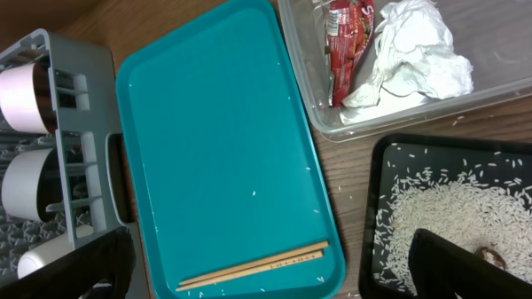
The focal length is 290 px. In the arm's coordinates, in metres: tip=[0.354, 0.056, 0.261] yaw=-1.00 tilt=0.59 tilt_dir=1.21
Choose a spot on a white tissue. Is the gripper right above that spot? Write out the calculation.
White tissue: pixel (419, 66)
Spot straight below the gripper: (354, 175)
Error right in the picture ≈ 0.069 m
Error up in the picture ≈ 0.116 m
Picture right, in the arm's axes = (cos(yaw), sin(yaw)) = (cos(-1.00), sin(-1.00)) = (0.540, -0.841)
Picture up, in the arm's axes = (-sin(yaw), cos(yaw)) = (0.841, 0.540)
Move = error right × picture right + error up × picture up = 0.069 × (0.540, -0.841) + 0.116 × (0.841, 0.540) = (0.135, 0.005) m
Goal = tip + move = (0.354, 0.056) + (0.135, 0.005) = (0.489, 0.061) m
Length of the move = √(0.135² + 0.005²) = 0.135 m
Lined up (within 0.02 m)? 0.135 ≥ 0.02, so no
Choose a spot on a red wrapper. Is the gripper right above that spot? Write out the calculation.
Red wrapper: pixel (350, 11)
Spot straight below the gripper: (354, 175)
Error right in the picture ≈ -0.002 m
Error up in the picture ≈ 0.190 m
Picture right, in the arm's axes = (cos(yaw), sin(yaw)) = (cos(-1.00), sin(-1.00)) = (0.540, -0.841)
Picture up, in the arm's axes = (-sin(yaw), cos(yaw)) = (0.841, 0.540)
Move = error right × picture right + error up × picture up = -0.002 × (0.540, -0.841) + 0.190 × (0.841, 0.540) = (0.159, 0.104) m
Goal = tip + move = (0.354, 0.056) + (0.159, 0.104) = (0.513, 0.160) m
Length of the move = √(0.159² + 0.104²) = 0.190 m
Lined up (within 0.02 m)? 0.190 ≥ 0.02, so no
